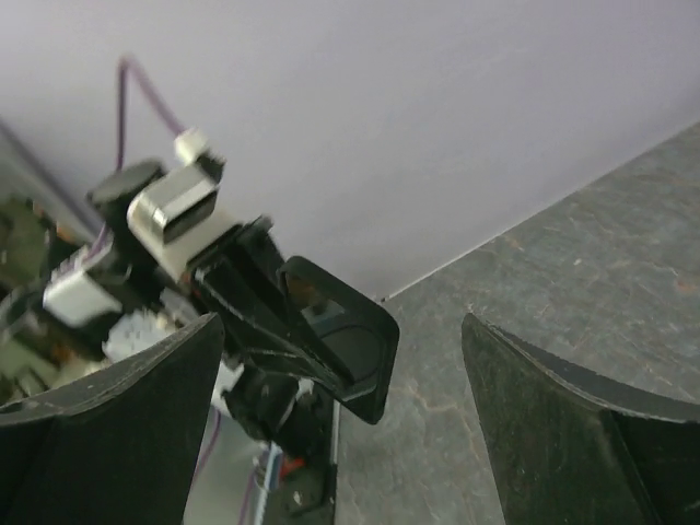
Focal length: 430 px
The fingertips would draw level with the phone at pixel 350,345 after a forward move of 6.5 cm.
